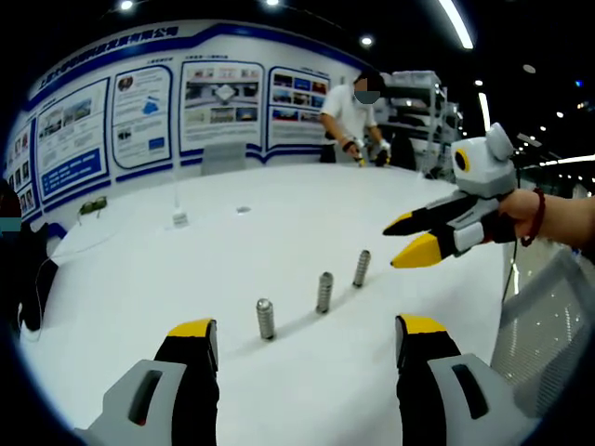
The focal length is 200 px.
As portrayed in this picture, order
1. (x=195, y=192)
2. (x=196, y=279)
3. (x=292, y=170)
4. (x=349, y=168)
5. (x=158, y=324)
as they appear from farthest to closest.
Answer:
1. (x=349, y=168)
2. (x=292, y=170)
3. (x=195, y=192)
4. (x=196, y=279)
5. (x=158, y=324)

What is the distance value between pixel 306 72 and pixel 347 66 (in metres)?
0.870

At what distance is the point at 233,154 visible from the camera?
160.4cm

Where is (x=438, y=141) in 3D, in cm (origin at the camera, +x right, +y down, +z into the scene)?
(225.5, -142.8, 246.9)

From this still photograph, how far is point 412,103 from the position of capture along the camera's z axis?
269.3 cm

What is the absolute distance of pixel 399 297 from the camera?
247 mm

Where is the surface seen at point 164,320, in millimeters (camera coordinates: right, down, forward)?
(-178, 119, 186)

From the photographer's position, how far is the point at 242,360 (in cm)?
16.1

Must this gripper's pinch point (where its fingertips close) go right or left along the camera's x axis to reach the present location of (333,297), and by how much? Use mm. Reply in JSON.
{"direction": "right", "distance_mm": 38}

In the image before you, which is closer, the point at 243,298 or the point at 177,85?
the point at 243,298

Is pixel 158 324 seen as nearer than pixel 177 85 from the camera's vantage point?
Yes

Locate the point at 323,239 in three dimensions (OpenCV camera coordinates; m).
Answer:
(0.043, 0.023, 0.394)

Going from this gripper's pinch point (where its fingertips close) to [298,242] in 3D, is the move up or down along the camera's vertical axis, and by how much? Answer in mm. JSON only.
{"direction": "up", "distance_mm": 29}

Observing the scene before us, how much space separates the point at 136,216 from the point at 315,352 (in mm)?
634

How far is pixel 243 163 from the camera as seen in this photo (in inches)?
63.07

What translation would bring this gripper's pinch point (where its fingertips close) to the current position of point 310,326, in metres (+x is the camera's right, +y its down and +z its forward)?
(0.005, 0.057, 0.093)

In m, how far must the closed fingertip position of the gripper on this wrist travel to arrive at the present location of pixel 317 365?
0.094

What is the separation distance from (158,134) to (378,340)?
7.365 ft

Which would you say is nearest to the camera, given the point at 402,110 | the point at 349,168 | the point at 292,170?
the point at 292,170

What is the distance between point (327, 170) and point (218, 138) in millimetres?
1446

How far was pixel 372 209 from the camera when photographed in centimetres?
56.1

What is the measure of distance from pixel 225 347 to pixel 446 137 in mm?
3701

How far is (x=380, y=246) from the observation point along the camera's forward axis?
0.372m

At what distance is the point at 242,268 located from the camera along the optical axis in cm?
30.0

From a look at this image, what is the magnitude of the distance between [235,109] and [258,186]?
1.672m

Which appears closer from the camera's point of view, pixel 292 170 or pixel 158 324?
pixel 158 324

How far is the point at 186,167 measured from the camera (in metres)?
1.775
